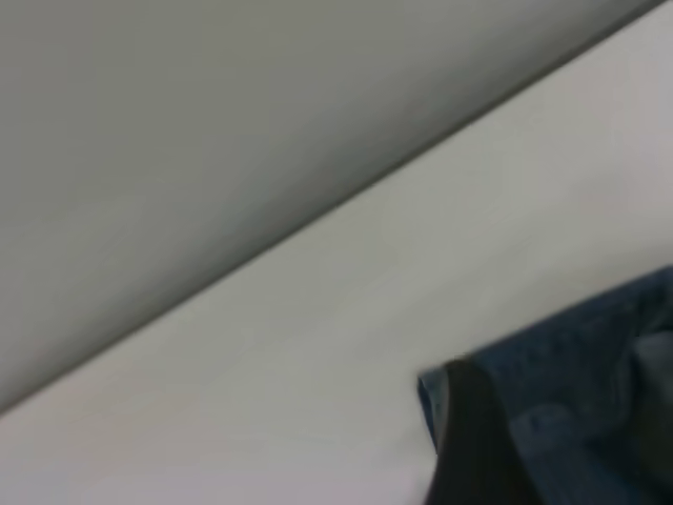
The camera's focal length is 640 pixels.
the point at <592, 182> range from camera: 15.2 inches.
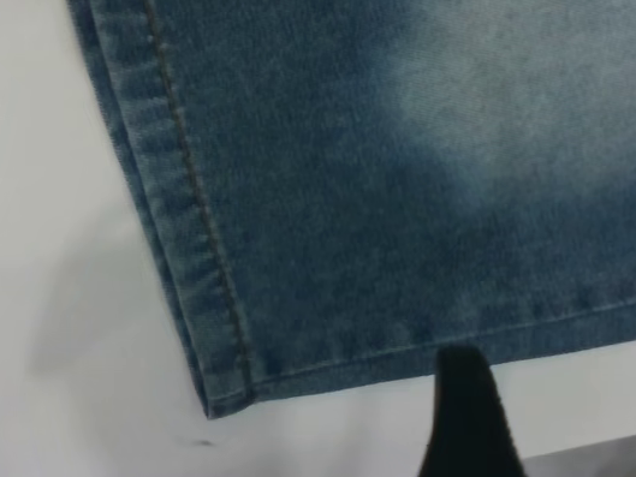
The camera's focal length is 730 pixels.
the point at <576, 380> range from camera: 10.4 inches.
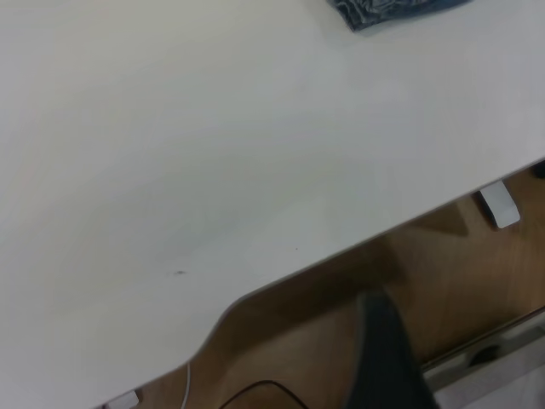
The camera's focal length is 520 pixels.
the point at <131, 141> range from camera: 16.0 inches.
